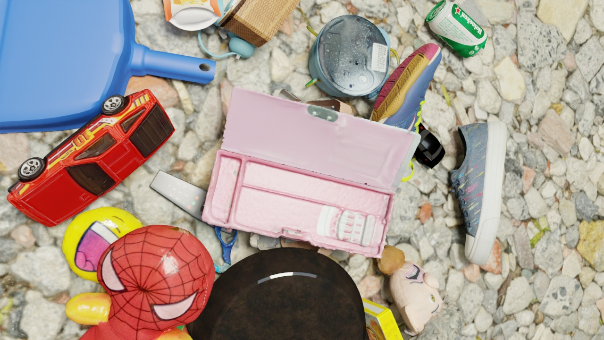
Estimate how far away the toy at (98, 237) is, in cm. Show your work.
Endpoints: (124, 209), (73, 272)
True span ≈ 9.7 cm
Apparent span = √((124 - 73)² + (272 - 209)²) = 81 px
Focal length ≈ 430 px
Depth = focal length · true span / apparent span = 430 · 9.7 / 81 = 51.5 cm
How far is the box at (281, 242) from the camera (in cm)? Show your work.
Endpoints: (286, 89), (260, 249)
True span ≈ 22.2 cm
Apparent span = √((286 - 260)² + (249 - 89)²) = 162 px
Depth = focal length · true span / apparent span = 430 · 22.2 / 162 = 58.9 cm
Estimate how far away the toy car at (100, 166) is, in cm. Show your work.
Endpoints: (19, 209), (160, 103)
True span ≈ 20.4 cm
Apparent span = √((160 - 19)² + (209 - 103)²) = 176 px
Depth = focal length · true span / apparent span = 430 · 20.4 / 176 = 49.8 cm
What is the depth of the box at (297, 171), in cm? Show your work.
Endpoints: (217, 153), (395, 193)
True span ≈ 22.5 cm
Apparent span = √((395 - 217)² + (193 - 153)²) = 182 px
Depth = focal length · true span / apparent span = 430 · 22.5 / 182 = 53.2 cm
